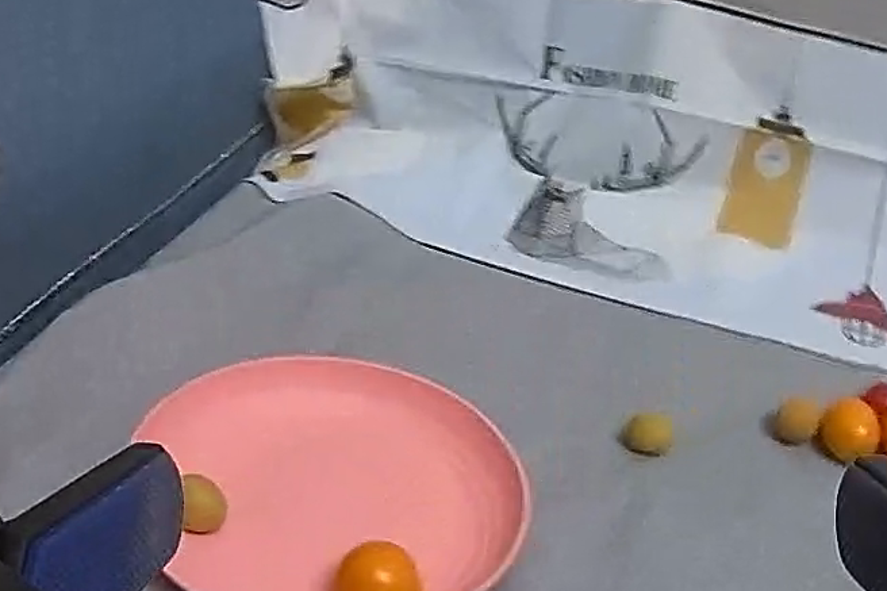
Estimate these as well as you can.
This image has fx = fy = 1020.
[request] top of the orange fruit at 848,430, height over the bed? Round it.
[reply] Its top is 2 centimeters up.
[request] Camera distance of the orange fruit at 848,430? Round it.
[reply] That's 57 centimeters.
